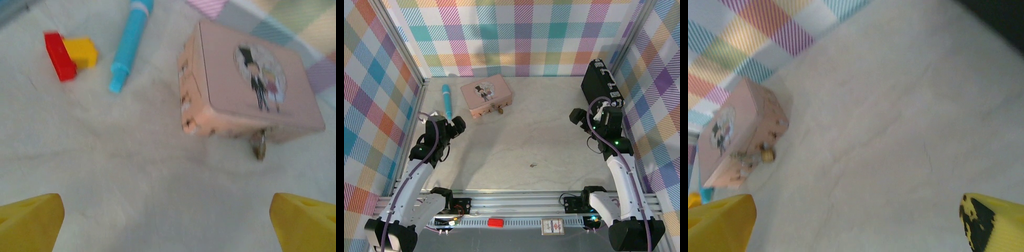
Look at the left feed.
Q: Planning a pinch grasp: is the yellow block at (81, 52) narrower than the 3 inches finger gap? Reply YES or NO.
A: YES
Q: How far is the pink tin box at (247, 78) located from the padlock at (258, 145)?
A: It comes to 4.9 inches.
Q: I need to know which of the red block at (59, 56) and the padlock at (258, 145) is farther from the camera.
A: Probably the padlock.
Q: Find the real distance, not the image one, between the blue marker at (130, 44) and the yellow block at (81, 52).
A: ~3.1 inches
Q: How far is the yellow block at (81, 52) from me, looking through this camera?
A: Close to 11.5 inches.
